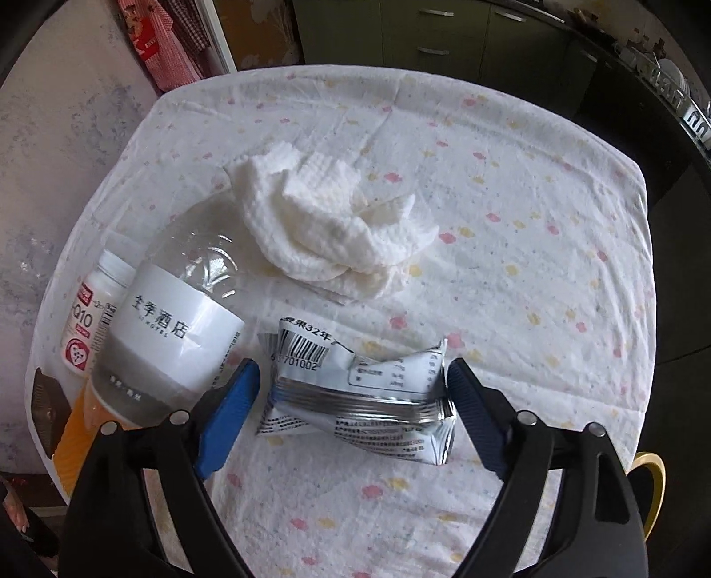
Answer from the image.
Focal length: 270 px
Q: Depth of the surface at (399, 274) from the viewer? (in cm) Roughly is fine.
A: 13
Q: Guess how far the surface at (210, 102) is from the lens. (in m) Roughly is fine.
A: 0.23
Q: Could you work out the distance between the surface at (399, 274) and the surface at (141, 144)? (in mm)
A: 349
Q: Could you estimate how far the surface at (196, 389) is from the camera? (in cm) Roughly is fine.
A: 10
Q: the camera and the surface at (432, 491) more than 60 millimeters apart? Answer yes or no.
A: yes
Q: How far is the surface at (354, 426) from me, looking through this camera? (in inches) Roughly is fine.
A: 4
